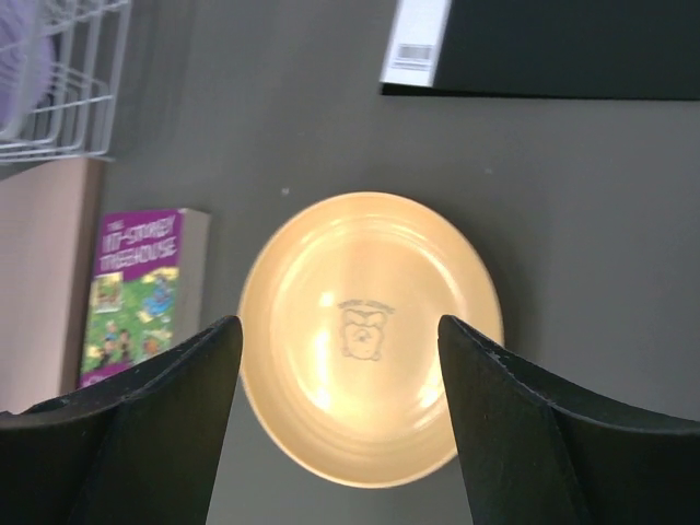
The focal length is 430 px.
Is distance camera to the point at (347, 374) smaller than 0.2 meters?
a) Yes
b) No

b

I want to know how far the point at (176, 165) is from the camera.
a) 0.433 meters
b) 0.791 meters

a

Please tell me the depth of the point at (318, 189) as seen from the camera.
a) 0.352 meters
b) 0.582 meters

a

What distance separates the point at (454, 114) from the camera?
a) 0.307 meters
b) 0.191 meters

a

